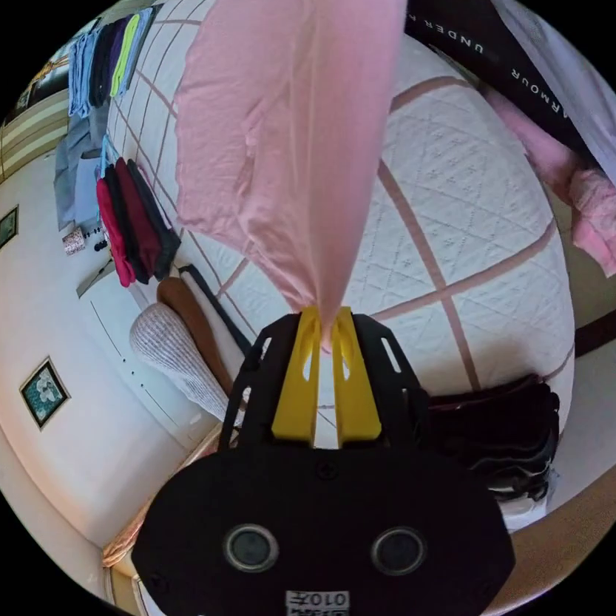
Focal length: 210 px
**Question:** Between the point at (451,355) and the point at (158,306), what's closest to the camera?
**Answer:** The point at (451,355), it seems.

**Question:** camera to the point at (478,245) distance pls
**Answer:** Close to 0.162m.

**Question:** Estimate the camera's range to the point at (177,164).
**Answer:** It's roughly 0.334m from the lens.

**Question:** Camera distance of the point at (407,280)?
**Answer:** Roughly 0.227m from the viewpoint.

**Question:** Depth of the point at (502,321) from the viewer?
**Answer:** About 0.177m.

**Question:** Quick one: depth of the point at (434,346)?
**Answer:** The point at (434,346) sits about 0.248m away.

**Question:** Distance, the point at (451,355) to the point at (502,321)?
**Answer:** Looks like 0.085m.

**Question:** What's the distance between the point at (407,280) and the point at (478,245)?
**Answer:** I get 0.091m.

